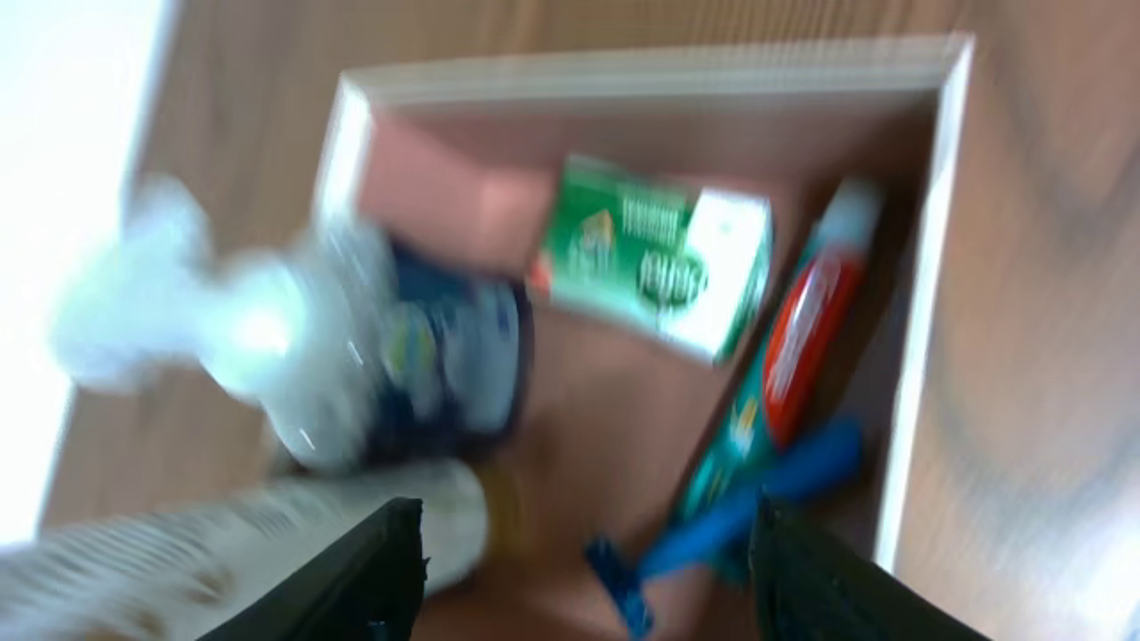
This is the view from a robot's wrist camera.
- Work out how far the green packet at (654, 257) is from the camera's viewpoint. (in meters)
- 0.217m
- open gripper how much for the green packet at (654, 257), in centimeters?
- 5.6cm
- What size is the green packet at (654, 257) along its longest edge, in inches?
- 3.5in
